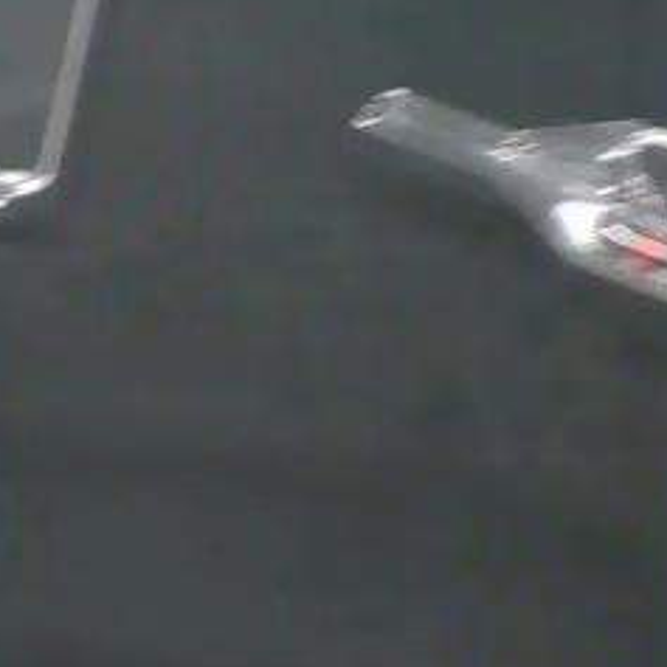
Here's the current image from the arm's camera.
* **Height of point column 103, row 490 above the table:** 0.0 centimeters
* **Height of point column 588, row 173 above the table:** 1.8 centimeters
